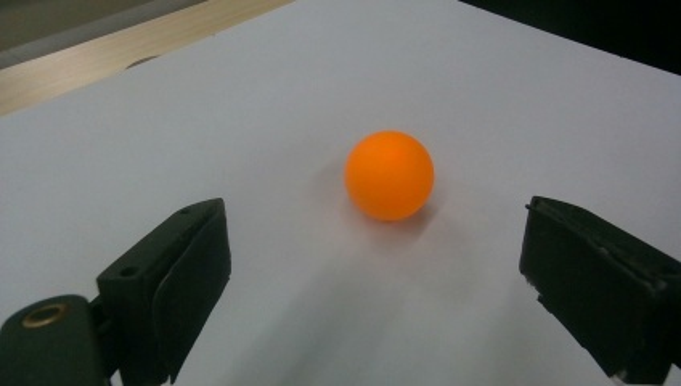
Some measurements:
Prompt: How wide is the orange ball @ <389, 164>, for grasping purposes? Reply in plain English.
Response: Maybe 3.8 cm.

Prompt: Tell me how far into the scene the orange ball @ <389, 164> sits, measured from the camera. Reply in plain English.
Response: It's about 14.3 cm away.

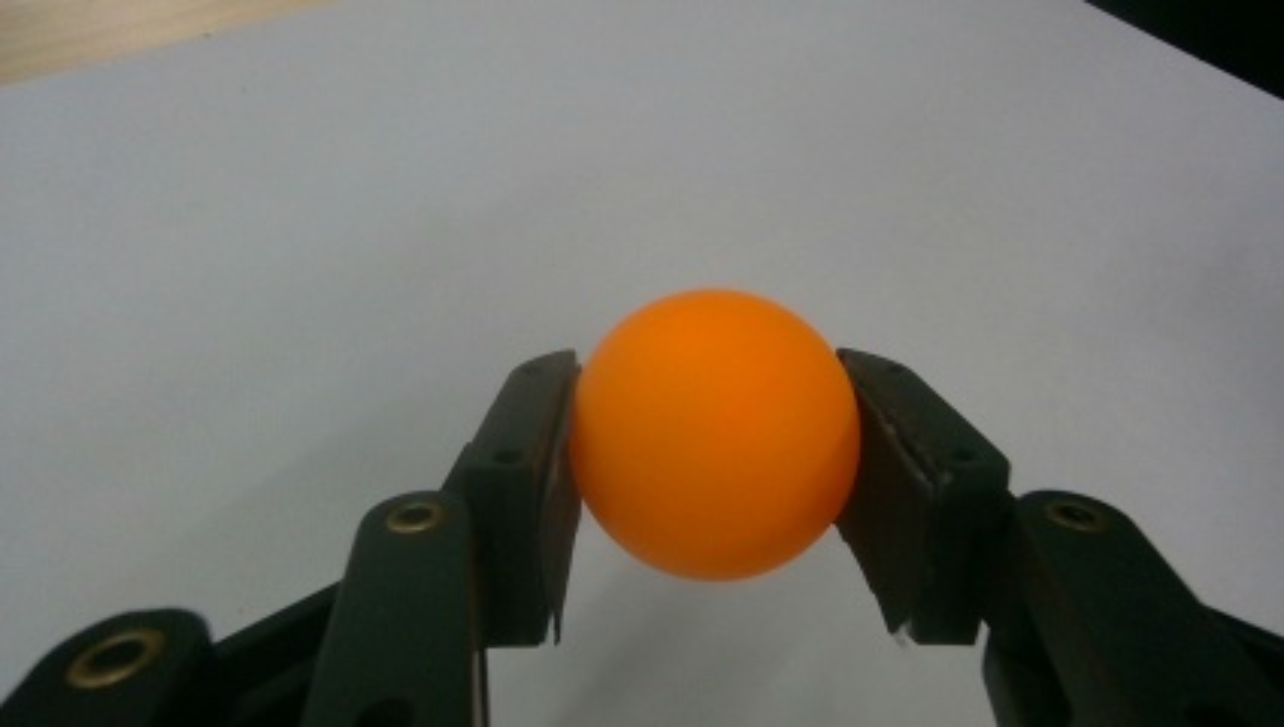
Prompt: Tell me how far into the scene the orange ball @ <716, 422> sits, measured from the camera. Reply in plain English.
Response: It's about 6.7 cm away.

